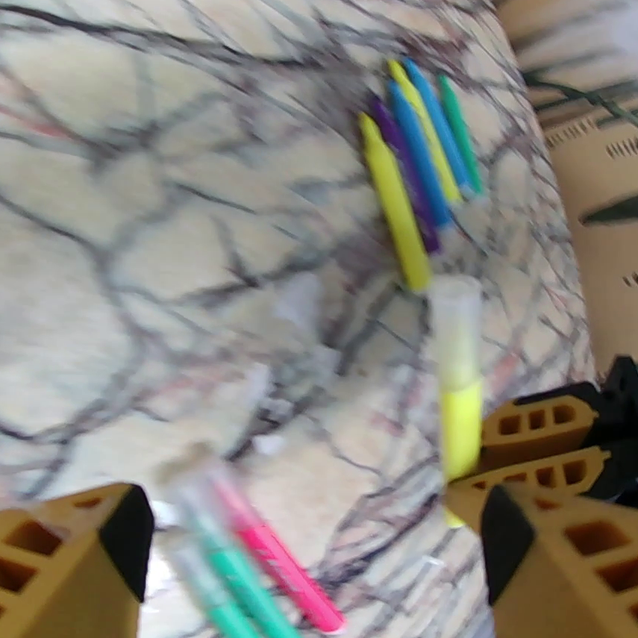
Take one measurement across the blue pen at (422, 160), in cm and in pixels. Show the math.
Physical size ~ 11.4 cm
Edges: (393, 80), (446, 227)
Size in pixels = sqrt((446 - 393)**2 + (227 - 80)**2) = 156 px
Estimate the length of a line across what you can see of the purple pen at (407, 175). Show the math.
Physical size ~ 11.6 cm
Edges: (375, 94), (438, 252)
Size in pixels = sqrt((438 - 375)**2 + (252 - 94)**2) = 170 px
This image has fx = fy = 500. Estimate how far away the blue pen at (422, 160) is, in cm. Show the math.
Depth = focal length * physical size / size in pixels = 500 * 11.4 / 156 = 36.5 cm
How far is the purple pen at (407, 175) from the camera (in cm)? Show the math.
Depth = focal length * physical size / size in pixels = 500 * 11.6 / 170 = 34.1 cm
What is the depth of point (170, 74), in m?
0.22
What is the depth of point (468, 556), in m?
0.33
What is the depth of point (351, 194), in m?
0.30
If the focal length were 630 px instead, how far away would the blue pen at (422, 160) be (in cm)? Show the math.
Depth = focal length * physical size / size in pixels = 630 * 11.4 / 156 = 46.0 cm
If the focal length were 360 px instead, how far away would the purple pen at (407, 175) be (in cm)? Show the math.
Depth = focal length * physical size / size in pixels = 360 * 11.6 / 170 = 24.6 cm
